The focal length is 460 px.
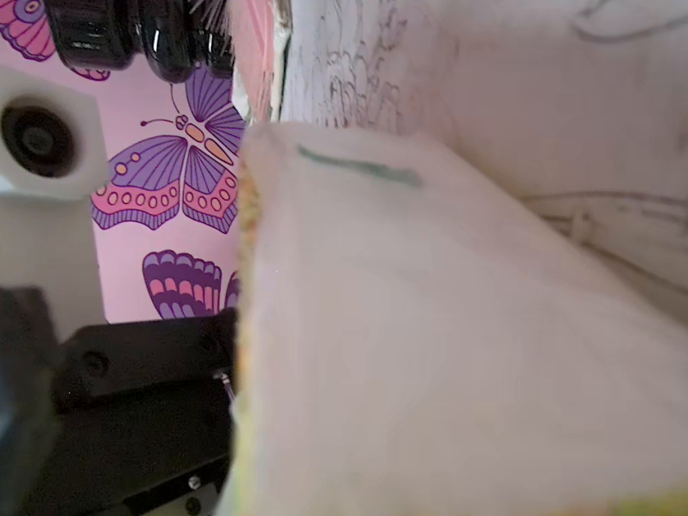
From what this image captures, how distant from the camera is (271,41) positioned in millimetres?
365

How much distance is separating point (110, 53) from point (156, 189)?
160 mm

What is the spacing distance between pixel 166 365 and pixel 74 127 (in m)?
0.070

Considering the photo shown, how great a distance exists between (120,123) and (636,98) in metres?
0.633

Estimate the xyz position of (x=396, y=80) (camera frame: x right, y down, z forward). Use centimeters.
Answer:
(1.7, -4.9, 14.1)

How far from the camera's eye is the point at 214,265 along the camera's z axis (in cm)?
63.5

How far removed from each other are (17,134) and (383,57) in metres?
0.106

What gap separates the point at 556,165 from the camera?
0.073 m

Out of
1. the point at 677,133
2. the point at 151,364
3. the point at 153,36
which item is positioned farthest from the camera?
the point at 153,36

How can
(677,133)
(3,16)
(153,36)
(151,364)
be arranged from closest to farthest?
(677,133) < (151,364) < (153,36) < (3,16)

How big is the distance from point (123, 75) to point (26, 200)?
524 mm

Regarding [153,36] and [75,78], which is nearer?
[153,36]

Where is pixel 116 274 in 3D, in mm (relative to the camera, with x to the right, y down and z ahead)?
(-277, 22, 610)

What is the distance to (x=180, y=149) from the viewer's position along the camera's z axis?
61.8 cm

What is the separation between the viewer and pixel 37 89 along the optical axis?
14.4cm

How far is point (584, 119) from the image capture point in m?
0.067

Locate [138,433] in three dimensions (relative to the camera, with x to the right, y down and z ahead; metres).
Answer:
(-0.054, 0.045, 0.128)

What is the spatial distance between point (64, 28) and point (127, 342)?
0.438 meters

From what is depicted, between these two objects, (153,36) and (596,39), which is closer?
(596,39)

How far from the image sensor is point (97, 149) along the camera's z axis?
0.491ft

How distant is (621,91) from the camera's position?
0.060m

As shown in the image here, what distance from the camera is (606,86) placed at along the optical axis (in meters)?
0.063

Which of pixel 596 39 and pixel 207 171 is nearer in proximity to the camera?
pixel 596 39
